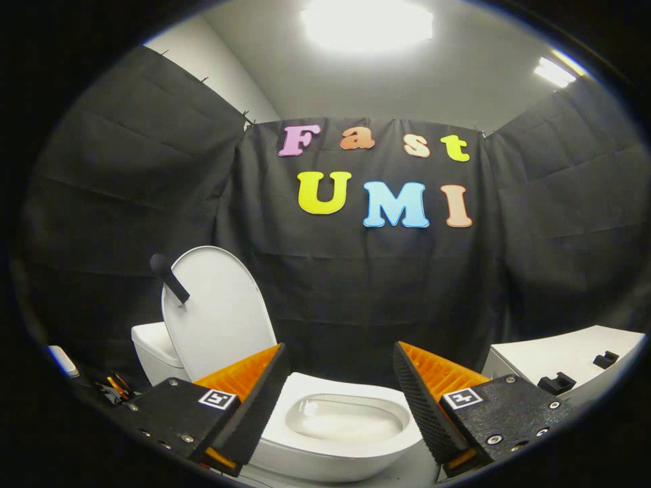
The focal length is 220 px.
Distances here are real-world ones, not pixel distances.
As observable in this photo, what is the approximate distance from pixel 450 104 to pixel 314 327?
2.80 m

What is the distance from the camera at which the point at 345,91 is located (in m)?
1.93

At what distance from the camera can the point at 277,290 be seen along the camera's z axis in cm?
110.2

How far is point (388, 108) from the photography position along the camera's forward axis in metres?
2.04

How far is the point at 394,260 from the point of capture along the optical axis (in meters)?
1.05

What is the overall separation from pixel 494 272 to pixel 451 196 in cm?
53.0

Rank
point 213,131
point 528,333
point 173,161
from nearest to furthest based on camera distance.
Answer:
point 528,333 < point 173,161 < point 213,131

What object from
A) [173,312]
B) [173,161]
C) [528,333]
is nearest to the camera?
[173,312]

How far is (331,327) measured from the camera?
1.02m

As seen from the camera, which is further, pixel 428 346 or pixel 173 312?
pixel 428 346

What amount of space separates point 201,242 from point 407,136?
1.44 meters

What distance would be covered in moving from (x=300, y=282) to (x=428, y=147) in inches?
47.63

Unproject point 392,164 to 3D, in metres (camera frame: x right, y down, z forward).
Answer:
(0.377, -0.537, 1.177)

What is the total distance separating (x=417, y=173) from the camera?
1136 millimetres

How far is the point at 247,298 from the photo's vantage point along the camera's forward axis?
553 millimetres

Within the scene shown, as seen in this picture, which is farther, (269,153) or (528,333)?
(269,153)

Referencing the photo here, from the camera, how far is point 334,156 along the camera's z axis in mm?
1262

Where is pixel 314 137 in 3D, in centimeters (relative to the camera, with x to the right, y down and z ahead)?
(-8.6, -80.6, 132.1)

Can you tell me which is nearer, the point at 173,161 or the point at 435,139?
the point at 173,161

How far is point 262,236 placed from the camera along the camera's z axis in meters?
1.18

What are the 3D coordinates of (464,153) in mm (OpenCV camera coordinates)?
(880, -693, 1123)

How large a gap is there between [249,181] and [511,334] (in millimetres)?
1770

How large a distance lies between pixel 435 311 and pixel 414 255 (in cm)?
34.5
